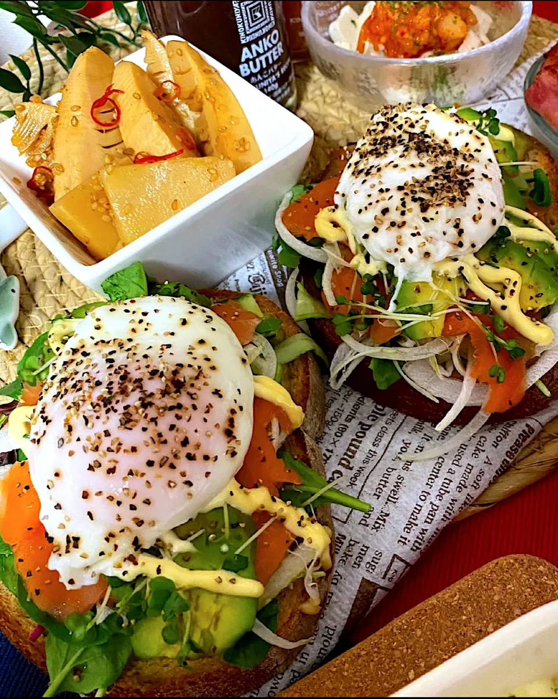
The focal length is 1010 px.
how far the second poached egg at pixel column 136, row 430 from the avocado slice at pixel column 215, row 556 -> My estimate is 4.0 centimeters.
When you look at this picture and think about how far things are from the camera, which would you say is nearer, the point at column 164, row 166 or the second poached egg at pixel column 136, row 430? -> The second poached egg at pixel column 136, row 430, I think.
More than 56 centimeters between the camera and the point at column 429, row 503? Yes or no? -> No.
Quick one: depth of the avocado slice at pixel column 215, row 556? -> Maybe 27.6 centimeters.
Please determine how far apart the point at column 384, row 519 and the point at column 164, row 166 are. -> Around 13.8 centimeters, point to point.
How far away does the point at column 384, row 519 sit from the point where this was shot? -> Approximately 32.5 centimeters.
